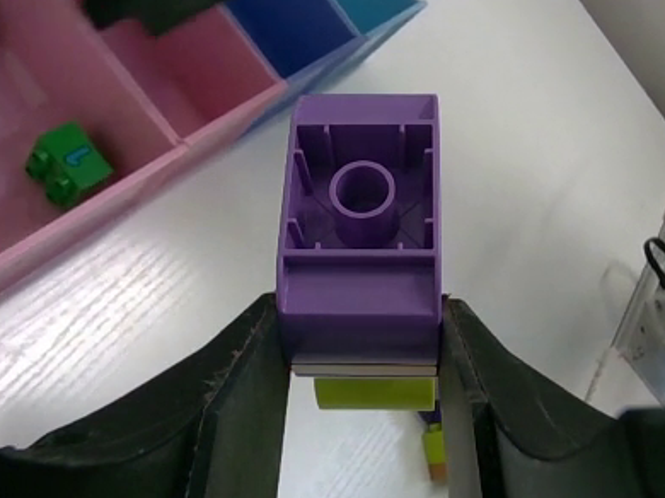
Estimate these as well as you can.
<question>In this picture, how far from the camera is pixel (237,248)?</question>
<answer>39.5 cm</answer>
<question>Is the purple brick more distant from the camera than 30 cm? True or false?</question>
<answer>false</answer>
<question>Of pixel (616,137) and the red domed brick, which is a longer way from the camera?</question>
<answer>This image doesn't seem to have a red domed brick in it.</answer>
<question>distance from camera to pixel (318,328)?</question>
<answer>13.3 cm</answer>
